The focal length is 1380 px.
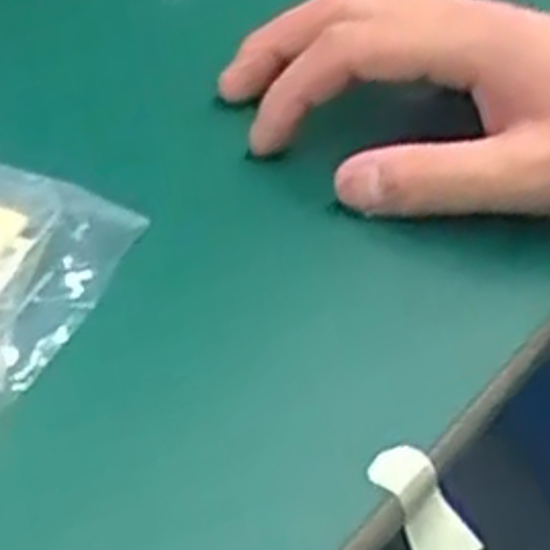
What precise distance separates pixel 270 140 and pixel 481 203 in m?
0.07

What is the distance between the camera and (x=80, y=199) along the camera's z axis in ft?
1.31

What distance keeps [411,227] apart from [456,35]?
5.9cm

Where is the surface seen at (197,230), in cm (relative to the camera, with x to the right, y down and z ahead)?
(-2.4, -1.4, 42.0)

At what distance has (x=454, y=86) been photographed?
42.2cm

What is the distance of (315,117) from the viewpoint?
0.43 metres

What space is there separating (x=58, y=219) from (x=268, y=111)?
0.08m

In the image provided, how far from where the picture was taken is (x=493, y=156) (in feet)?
1.34

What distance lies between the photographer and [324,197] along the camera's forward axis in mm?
432

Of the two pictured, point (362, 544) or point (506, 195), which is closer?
point (362, 544)

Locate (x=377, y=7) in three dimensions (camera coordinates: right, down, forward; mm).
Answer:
(32, -85, 441)

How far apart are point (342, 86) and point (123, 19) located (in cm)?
19.1

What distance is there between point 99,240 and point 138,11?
0.743 feet

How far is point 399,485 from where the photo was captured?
0.35 metres

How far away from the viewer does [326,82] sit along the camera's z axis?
0.43 meters

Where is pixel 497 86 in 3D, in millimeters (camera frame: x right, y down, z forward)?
(65, -55, 412)

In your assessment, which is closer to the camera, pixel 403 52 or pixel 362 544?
pixel 362 544

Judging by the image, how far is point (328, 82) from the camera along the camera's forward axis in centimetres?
42.7

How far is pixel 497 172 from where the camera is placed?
1.328ft

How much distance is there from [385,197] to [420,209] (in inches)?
0.43
